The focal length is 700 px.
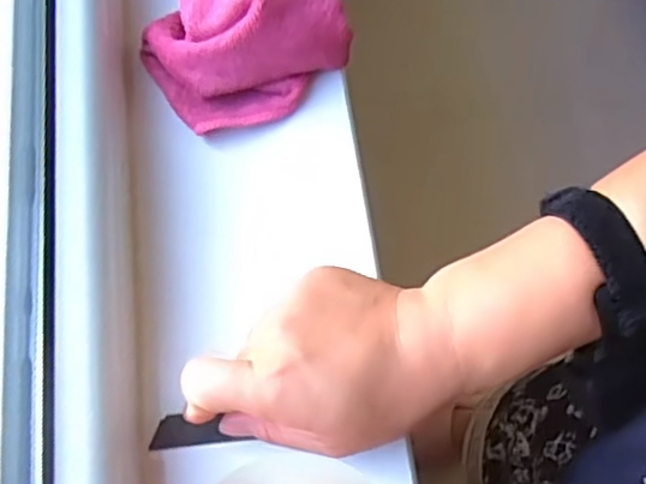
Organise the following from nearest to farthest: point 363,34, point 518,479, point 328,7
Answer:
1. point 328,7
2. point 518,479
3. point 363,34

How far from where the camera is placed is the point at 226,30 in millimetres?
380

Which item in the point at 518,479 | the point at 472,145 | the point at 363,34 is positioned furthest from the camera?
the point at 472,145

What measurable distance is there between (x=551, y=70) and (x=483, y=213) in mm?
541

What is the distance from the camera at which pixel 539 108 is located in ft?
6.963

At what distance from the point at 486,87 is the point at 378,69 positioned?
0.337m

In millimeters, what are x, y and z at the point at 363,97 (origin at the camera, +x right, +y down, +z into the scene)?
(124, -434, 2115)

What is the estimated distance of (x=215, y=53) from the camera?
38.4 cm

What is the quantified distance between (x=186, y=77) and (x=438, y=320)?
0.669 feet

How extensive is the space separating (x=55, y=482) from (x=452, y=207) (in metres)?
2.110

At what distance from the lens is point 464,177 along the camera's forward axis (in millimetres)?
2286

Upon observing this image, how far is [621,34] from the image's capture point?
189.4cm

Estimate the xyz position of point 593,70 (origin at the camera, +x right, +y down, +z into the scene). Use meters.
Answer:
(0.788, -0.500, 1.994)

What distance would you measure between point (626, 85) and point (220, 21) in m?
1.906

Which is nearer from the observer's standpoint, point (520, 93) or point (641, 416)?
point (641, 416)

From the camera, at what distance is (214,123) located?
0.401m

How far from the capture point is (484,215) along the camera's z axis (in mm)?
2364

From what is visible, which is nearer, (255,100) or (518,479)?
(255,100)

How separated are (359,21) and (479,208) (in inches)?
29.71

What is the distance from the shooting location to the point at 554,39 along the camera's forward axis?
76.81 inches

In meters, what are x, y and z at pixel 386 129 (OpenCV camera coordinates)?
(0.201, -0.355, 2.200)

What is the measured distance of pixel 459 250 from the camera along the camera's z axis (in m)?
2.377

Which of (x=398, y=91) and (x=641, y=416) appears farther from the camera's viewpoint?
(x=398, y=91)
